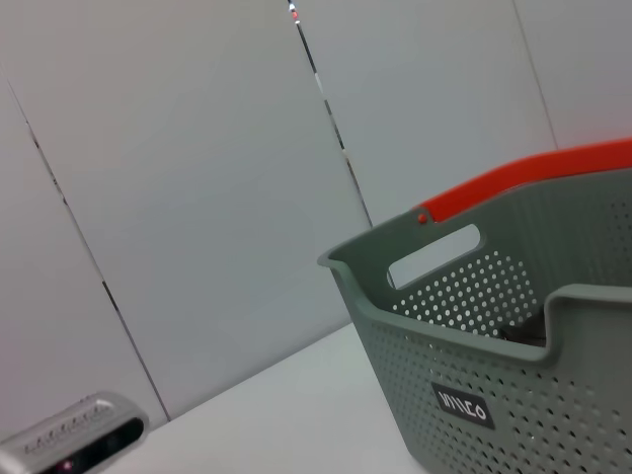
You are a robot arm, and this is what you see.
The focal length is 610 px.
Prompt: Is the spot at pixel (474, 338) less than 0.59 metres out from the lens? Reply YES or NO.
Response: YES.

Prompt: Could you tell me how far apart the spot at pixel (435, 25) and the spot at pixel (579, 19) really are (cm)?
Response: Roughly 19.2 centimetres.

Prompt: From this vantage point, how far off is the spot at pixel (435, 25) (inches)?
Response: Roughly 27.2 inches.

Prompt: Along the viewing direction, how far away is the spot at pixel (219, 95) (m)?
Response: Roughly 0.858 metres.

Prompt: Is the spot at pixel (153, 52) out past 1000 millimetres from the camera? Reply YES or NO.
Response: NO.

